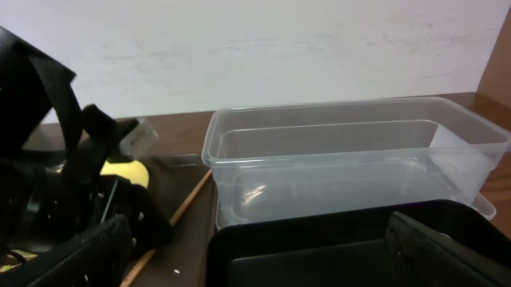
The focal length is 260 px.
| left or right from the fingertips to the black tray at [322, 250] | Right. |
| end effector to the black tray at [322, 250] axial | 0.128m. |
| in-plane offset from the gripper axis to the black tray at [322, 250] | Right by 0.071m, then down by 0.144m. |
